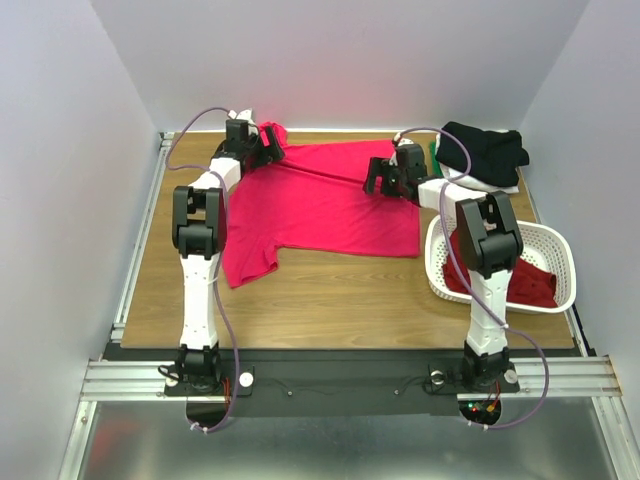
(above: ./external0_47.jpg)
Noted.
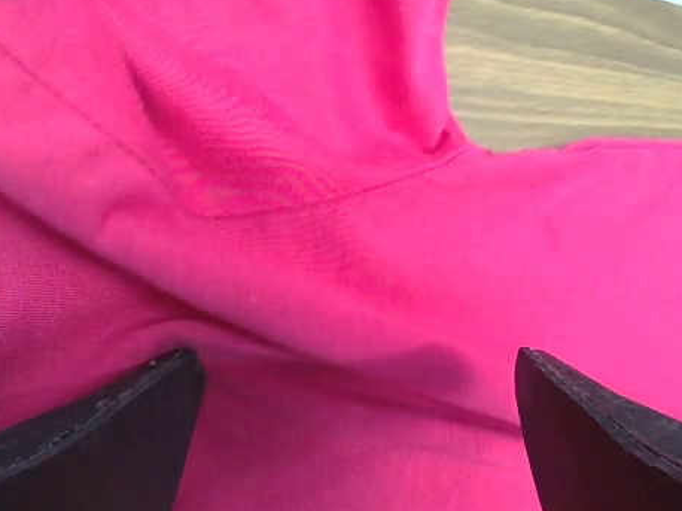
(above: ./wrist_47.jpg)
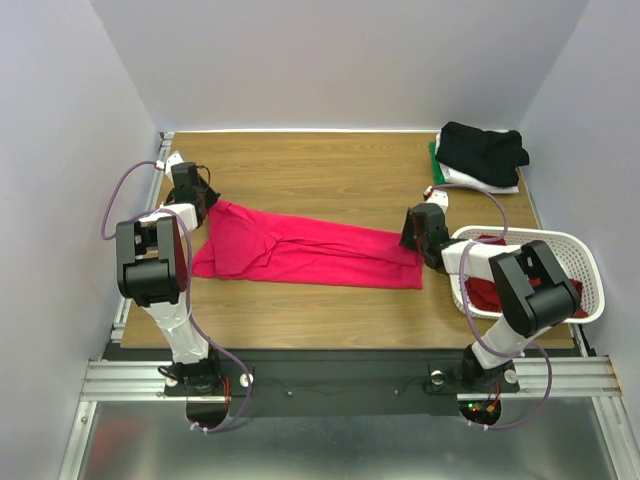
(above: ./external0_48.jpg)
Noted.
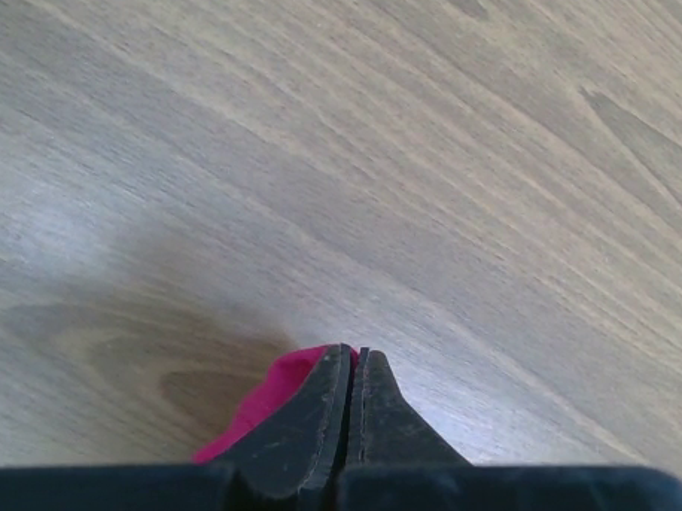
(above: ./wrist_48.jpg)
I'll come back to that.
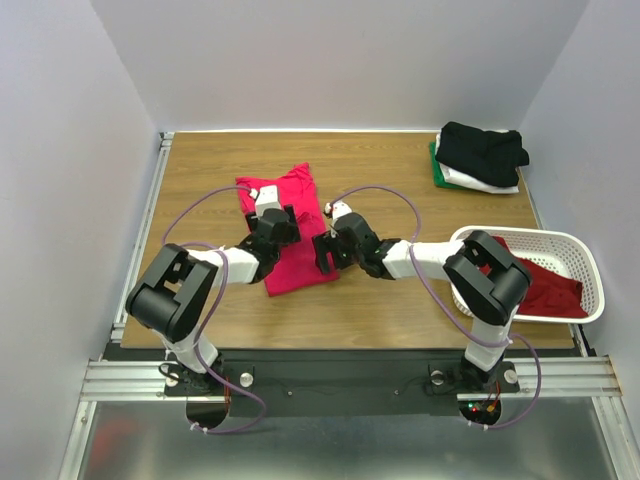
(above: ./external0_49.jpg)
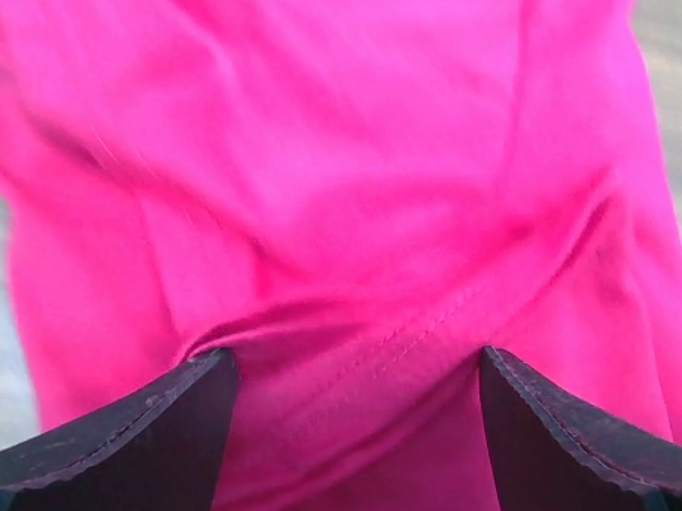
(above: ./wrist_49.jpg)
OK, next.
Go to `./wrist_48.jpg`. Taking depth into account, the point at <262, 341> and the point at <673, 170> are 190 mm apart.
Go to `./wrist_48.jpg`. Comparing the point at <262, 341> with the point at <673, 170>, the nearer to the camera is the point at <262, 341>.
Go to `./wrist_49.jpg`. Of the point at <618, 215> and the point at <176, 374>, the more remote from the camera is the point at <618, 215>.
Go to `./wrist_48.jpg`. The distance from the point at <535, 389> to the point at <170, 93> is 163 mm.
